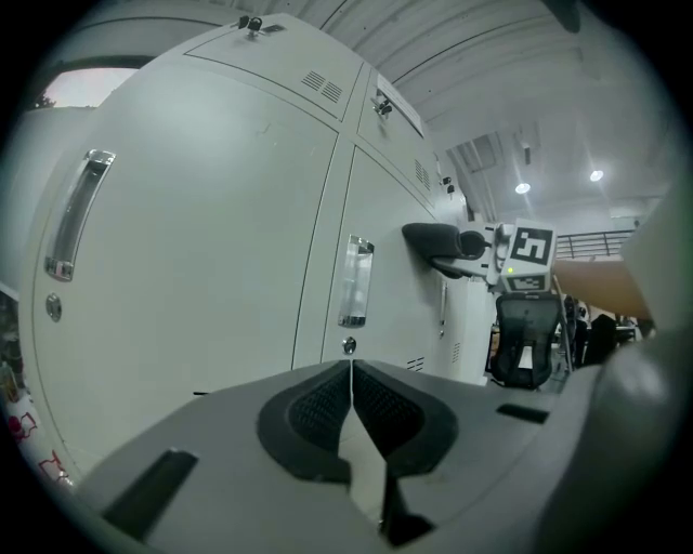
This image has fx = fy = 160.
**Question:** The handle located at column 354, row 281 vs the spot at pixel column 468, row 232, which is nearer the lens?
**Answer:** Of the spot at pixel column 468, row 232 and the handle located at column 354, row 281, the one nearer the lens is the handle located at column 354, row 281.

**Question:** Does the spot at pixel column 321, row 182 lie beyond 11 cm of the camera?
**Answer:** Yes

